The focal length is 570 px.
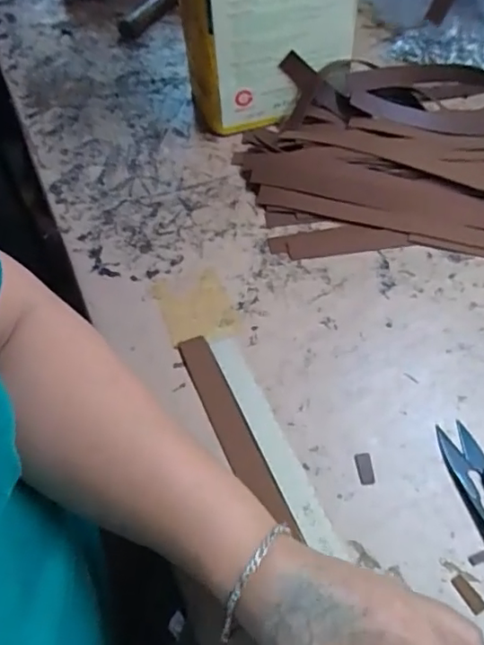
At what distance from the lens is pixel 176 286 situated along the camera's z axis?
460mm

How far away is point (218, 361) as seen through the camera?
414 millimetres

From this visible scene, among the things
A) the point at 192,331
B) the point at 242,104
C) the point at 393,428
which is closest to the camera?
the point at 393,428

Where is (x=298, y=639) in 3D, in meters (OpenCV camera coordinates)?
(0.025, 0.136, 0.252)

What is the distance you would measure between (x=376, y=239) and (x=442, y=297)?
0.08 m

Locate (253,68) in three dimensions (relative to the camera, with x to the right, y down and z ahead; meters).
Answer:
(0.011, -0.245, 0.535)

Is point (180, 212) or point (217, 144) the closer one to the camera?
point (180, 212)

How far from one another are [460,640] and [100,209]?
1.406ft

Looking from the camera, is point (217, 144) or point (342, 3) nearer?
point (342, 3)

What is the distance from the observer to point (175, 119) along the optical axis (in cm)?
61.0

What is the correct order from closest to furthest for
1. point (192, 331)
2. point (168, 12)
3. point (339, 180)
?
1. point (192, 331)
2. point (339, 180)
3. point (168, 12)

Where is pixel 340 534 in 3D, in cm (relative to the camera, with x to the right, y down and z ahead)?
(5.8, 12.3, 33.6)

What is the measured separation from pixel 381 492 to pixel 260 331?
14.4 cm

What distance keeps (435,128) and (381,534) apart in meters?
0.39

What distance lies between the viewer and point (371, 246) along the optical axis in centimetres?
47.4

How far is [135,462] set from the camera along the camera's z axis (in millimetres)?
279

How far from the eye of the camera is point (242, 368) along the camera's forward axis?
40.7cm

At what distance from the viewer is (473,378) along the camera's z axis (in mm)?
391

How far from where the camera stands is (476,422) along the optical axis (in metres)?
0.37

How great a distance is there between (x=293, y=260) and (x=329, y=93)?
0.665 ft

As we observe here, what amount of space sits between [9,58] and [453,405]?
2.197 feet

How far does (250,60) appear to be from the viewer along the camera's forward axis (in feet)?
1.73
